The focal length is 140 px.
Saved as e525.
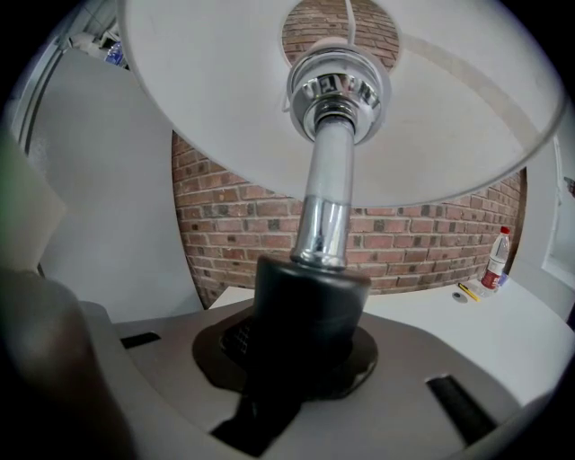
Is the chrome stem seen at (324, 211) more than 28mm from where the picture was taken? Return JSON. {"answer": true}
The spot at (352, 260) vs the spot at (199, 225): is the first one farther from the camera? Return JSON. {"answer": false}
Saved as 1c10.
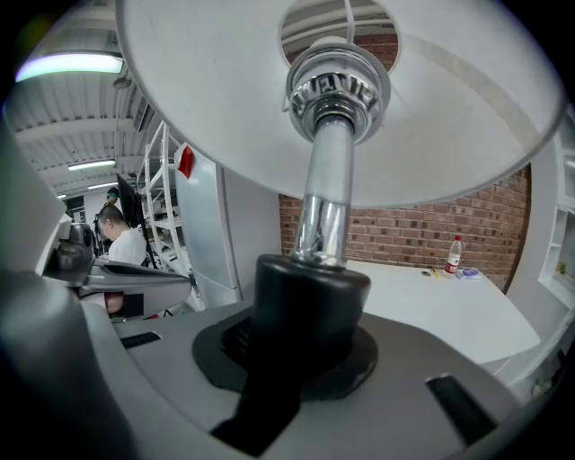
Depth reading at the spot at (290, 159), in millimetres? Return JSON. {"answer_mm": 119}
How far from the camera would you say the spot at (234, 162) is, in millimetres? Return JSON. {"answer_mm": 119}
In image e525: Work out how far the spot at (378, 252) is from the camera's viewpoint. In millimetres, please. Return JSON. {"answer_mm": 429}
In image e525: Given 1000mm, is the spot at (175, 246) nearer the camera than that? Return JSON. {"answer": true}
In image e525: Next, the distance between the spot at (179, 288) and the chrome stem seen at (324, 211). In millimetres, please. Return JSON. {"answer_mm": 666}
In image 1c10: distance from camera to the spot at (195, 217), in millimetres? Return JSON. {"answer_mm": 689}
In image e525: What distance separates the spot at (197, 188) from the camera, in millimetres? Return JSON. {"answer_mm": 480}
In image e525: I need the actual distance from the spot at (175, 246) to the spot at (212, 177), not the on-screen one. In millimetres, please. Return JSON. {"answer_mm": 312}
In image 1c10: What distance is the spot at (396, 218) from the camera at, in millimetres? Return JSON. {"answer_mm": 725}
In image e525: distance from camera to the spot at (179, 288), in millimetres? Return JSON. {"answer_mm": 456}
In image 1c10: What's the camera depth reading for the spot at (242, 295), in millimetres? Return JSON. {"answer_mm": 725}
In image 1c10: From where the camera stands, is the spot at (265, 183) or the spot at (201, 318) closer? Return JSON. {"answer": "spot at (201, 318)"}
